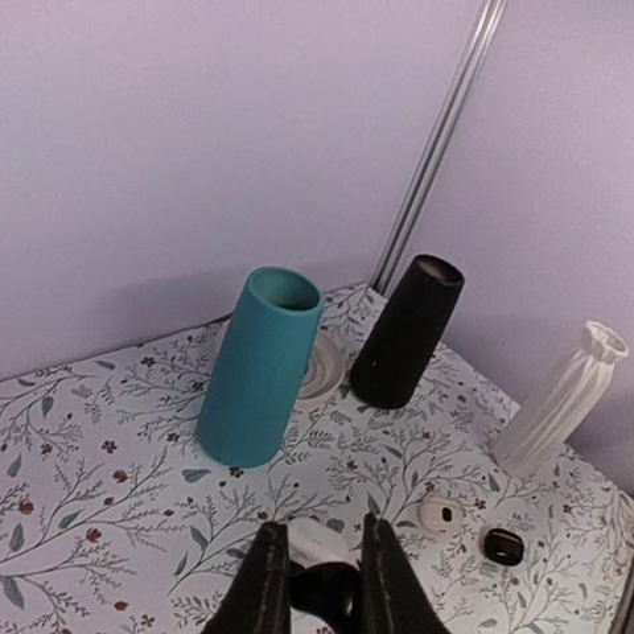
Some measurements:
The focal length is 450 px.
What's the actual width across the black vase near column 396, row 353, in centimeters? 8.1
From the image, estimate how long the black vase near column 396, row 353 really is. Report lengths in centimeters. 22.1
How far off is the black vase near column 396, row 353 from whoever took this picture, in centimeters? 57.7
